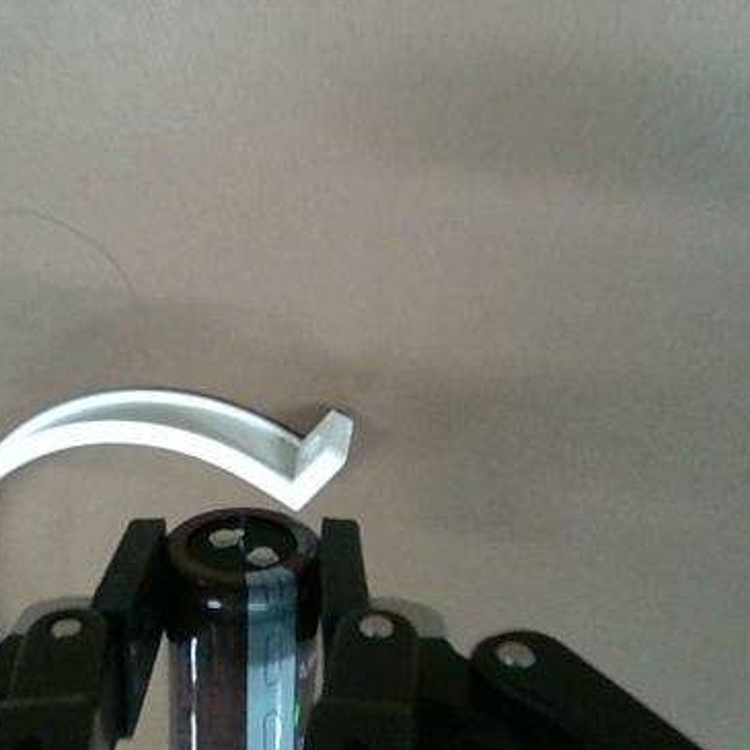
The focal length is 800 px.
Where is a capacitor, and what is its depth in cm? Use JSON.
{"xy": [237, 644], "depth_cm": 13.3}
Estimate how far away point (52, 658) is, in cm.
11.0
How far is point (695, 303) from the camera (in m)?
0.24
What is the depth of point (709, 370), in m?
0.24
